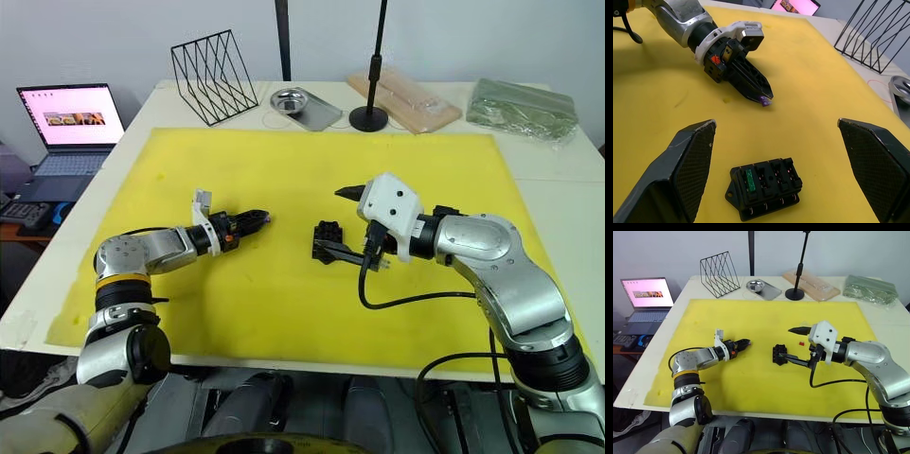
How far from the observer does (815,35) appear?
0.53 metres

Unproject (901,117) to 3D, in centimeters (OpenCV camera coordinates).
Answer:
(31.5, 1.8, 41.9)

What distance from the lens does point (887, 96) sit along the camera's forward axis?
0.47 meters

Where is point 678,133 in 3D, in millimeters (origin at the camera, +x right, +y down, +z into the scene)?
(-34, 10, 75)

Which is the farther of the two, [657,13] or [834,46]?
[834,46]

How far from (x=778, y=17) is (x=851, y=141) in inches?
20.56

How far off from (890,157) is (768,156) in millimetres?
169

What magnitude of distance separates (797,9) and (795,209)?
3.685ft

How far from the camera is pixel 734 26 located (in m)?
0.27

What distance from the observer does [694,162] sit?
0.237 ft

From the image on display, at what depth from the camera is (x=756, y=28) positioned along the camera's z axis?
288 millimetres

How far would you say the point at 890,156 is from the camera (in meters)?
0.07

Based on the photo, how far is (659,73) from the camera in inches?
10.11

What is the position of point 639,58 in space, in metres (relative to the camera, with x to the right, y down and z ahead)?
(-0.179, -0.075, 0.265)

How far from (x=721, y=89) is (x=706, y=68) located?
0.120 feet

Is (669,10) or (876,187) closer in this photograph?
(876,187)

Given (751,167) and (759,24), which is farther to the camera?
(759,24)

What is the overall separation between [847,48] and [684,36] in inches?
20.83

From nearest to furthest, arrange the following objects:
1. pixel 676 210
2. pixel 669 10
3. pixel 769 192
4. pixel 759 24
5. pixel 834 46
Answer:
pixel 676 210, pixel 769 192, pixel 669 10, pixel 759 24, pixel 834 46

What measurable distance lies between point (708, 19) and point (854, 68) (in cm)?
42.8

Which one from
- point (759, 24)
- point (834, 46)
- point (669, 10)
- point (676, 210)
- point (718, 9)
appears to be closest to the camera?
point (676, 210)

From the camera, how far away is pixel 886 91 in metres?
0.49

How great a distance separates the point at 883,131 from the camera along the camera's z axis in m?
0.07
